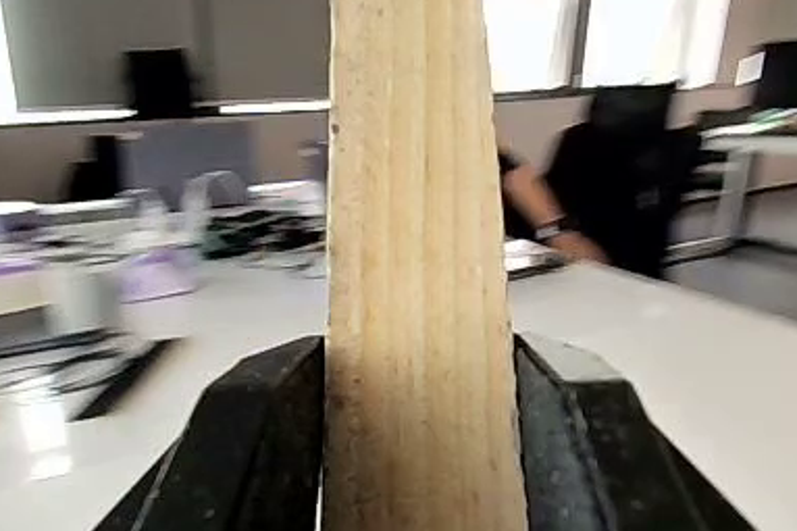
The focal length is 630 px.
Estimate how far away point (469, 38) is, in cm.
11.1
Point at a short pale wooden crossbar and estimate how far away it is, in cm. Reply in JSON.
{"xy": [421, 146], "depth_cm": 10.5}
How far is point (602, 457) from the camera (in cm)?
6.3
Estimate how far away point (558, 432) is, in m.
0.07
